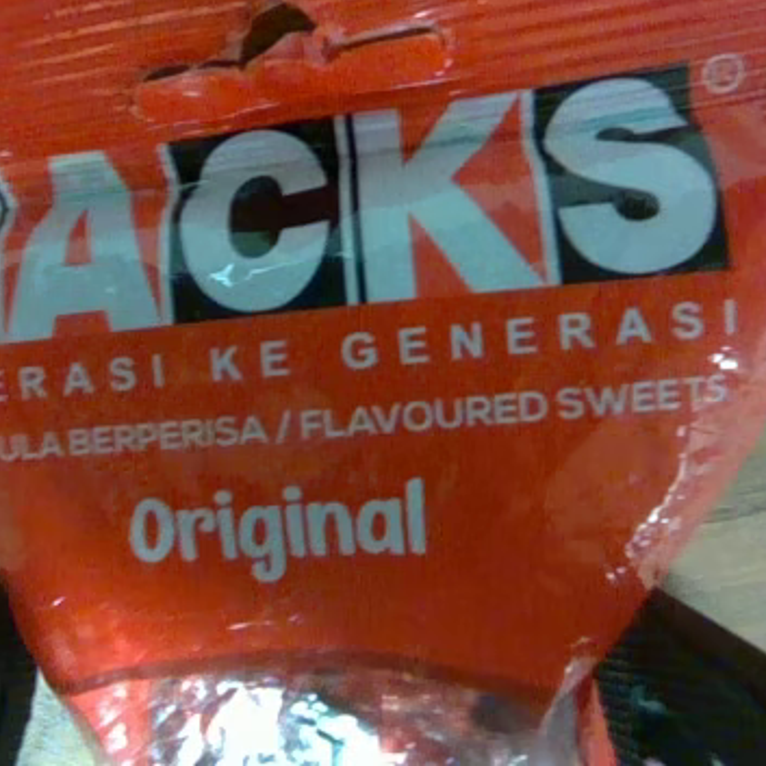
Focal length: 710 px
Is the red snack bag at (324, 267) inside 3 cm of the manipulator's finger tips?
no
